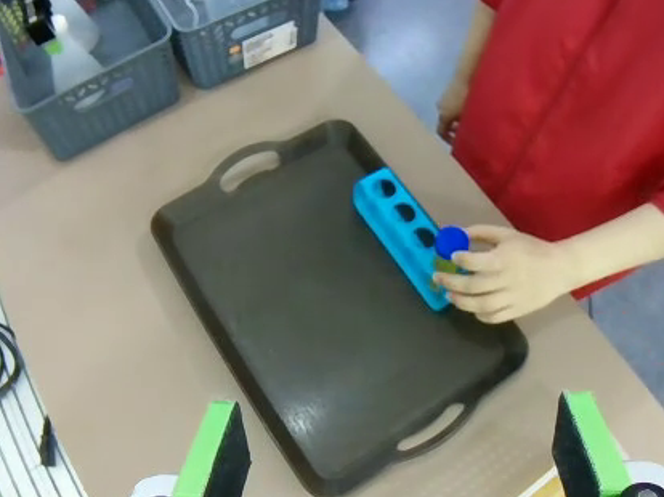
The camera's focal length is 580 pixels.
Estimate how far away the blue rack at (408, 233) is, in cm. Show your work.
Real span: about 6.2 cm
Edge pixels: (390, 253), (432, 222)
Span in the image = sqrt((432 - 390)^2 + (253 - 222)^2) = 52 px
Depth = focal length * real span / span in the image = 580 * 6.2 / 52 = 69.2 cm
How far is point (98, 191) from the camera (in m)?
0.696
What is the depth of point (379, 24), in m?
2.143
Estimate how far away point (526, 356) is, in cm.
61.3
